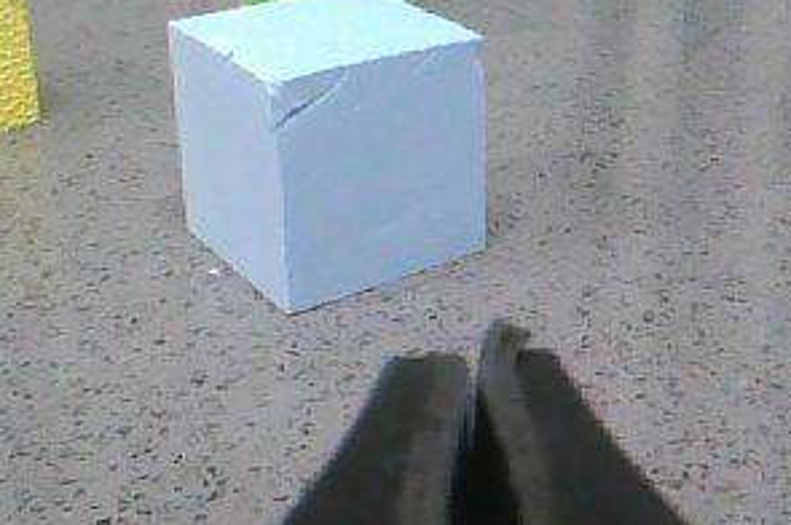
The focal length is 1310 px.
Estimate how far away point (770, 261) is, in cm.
34.2
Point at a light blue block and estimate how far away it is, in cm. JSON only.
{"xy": [333, 105], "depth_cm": 30.9}
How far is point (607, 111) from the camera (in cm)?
44.7
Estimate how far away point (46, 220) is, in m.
0.372
